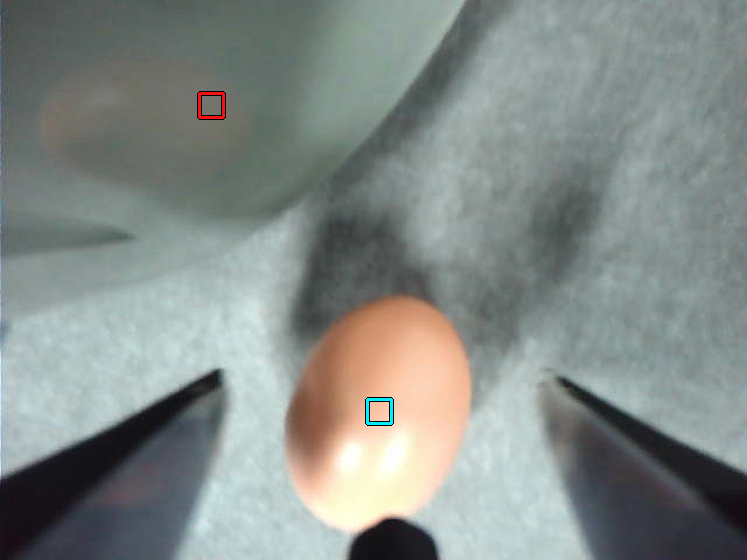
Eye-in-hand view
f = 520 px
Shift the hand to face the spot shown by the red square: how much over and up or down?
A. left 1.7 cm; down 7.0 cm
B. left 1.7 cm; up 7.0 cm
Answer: B.
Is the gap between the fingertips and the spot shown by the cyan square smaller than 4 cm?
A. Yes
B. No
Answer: A.
